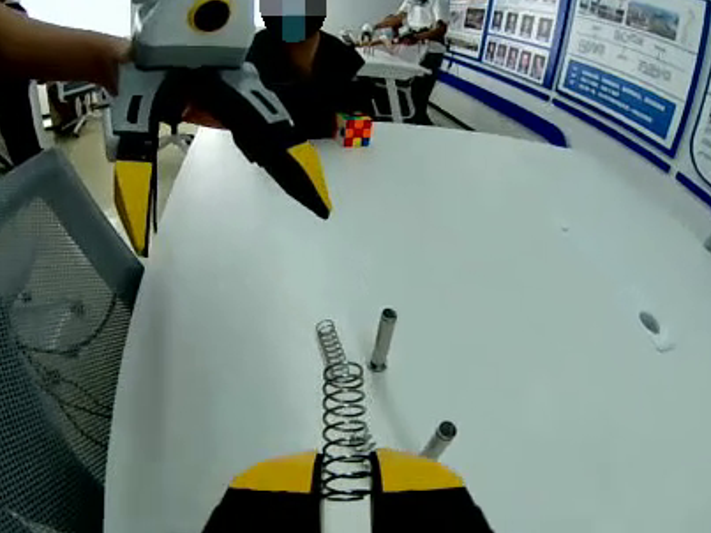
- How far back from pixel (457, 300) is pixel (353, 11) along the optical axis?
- 341.4 cm
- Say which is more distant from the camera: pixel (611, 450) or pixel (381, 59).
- Pixel (381, 59)
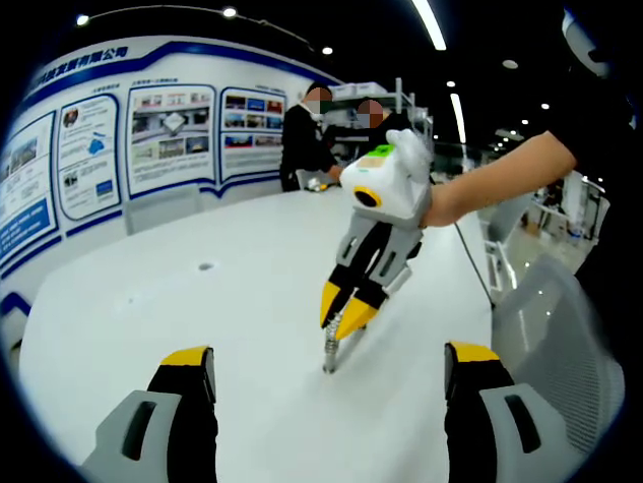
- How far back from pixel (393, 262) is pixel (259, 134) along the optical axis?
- 210.6 cm
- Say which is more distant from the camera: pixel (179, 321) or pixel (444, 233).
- Pixel (444, 233)
